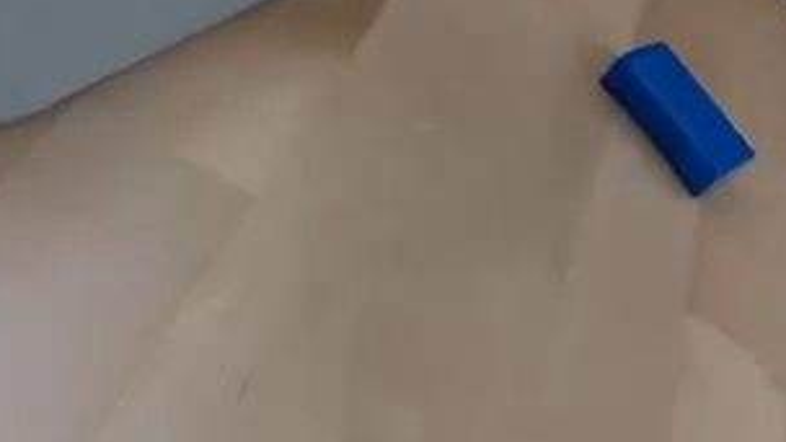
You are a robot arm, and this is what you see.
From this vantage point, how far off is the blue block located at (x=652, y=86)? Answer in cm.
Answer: It's 33.1 centimetres away.
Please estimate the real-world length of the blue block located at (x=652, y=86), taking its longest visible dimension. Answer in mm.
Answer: Maybe 62 millimetres.
